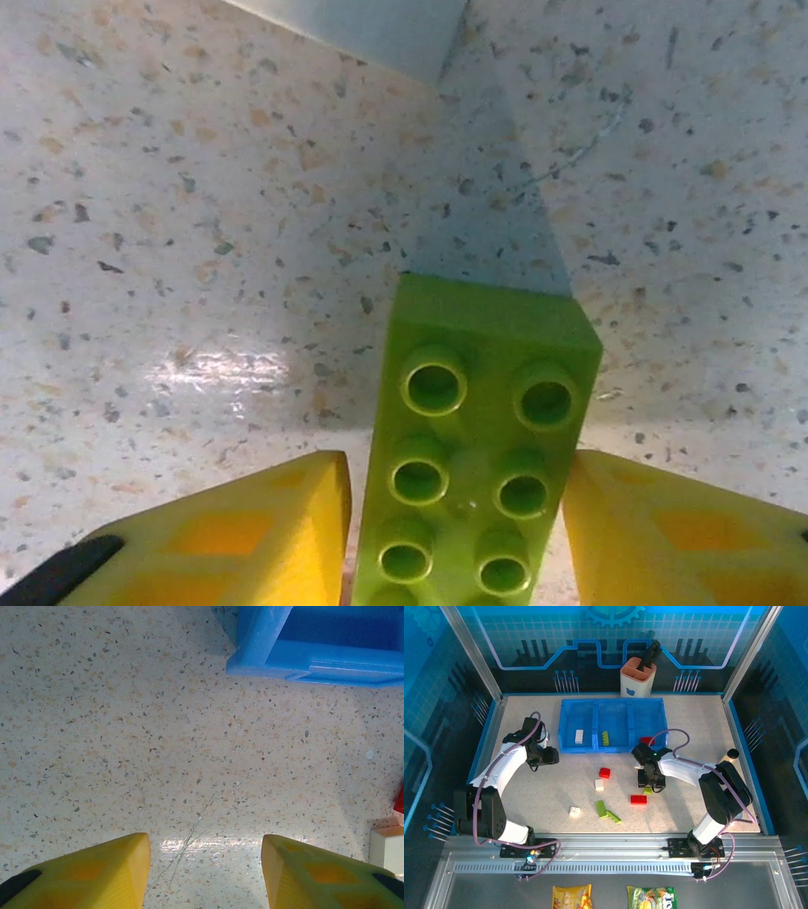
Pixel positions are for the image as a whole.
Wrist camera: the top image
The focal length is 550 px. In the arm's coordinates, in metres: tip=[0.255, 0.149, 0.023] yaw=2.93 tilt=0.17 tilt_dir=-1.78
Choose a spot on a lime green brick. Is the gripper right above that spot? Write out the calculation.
Lime green brick: pixel (482, 424)
Going straight down, the gripper lands at: (455, 478)
Offset right in the image ≈ 0.004 m
Offset up in the image ≈ 0.014 m
Image right, in the arm's axes = (cos(yaw), sin(yaw)) = (cos(2.93), sin(2.93)) = (-0.978, 0.210)
Image up, in the arm's axes = (-sin(yaw), cos(yaw)) = (-0.210, -0.978)
Move = offset right × image right + offset up × image up = 0.004 × (-0.978, 0.210) + 0.014 × (-0.210, -0.978) = (-0.007, -0.013) m
Goal = tip + move = (0.255, 0.149) + (-0.007, -0.013) = (0.248, 0.136) m
Distance to move = √((-0.007)² + (-0.013)²) = 0.015 m
Lined up (within 0.02 m)? 0.015 < 0.02, so yes
